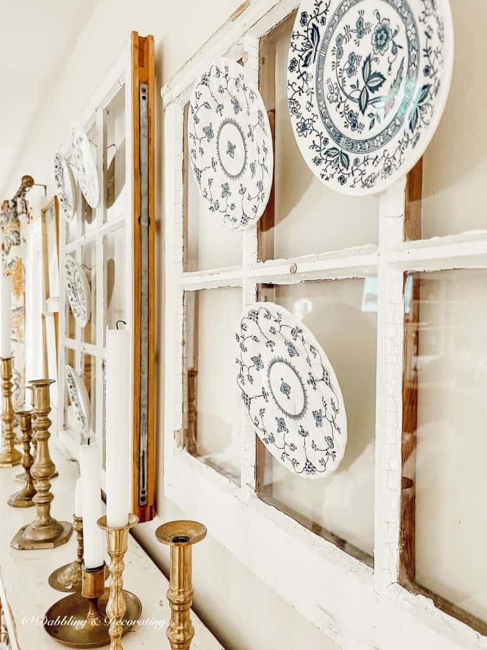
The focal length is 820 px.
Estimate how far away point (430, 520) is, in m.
0.768
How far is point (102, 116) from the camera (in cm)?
141.5
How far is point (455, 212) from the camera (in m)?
0.746
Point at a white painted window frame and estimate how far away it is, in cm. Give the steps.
Pixel: (96, 236)
Opposite edges: (103, 486), (129, 44)
Apparent size = sqrt((129 - 103)^2 + (486 - 44)^2) = 443 px
Real size ≈ 77.5 cm
Distance = focal length * real size / apparent size = 820 * 77.5 / 443 = 143.5 cm
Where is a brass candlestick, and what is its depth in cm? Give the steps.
Pixel: (42, 480)
Opposite edges: (42, 548), (43, 379)
Apparent size = sqrt((43 - 42)^2 + (548 - 379)^2) = 169 px
Real size ≈ 27.1 cm
Distance = focal length * real size / apparent size = 820 * 27.1 / 169 = 131.5 cm
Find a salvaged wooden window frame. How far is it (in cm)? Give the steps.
Pixel: (132, 223)
Opposite edges: (136, 32), (136, 512)
Apparent size = 512 - 32 = 480 px
Real size ≈ 72.8 cm
Distance = focal length * real size / apparent size = 820 * 72.8 / 480 = 124.4 cm
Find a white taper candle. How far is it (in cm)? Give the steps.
Pixel: (118, 428)
Opposite edges: (116, 330), (118, 527)
Apparent size = sqrt((118 - 116)^2 + (527 - 330)^2) = 197 px
Real size ≈ 23.0 cm
Distance = focal length * real size / apparent size = 820 * 23.0 / 197 = 95.7 cm
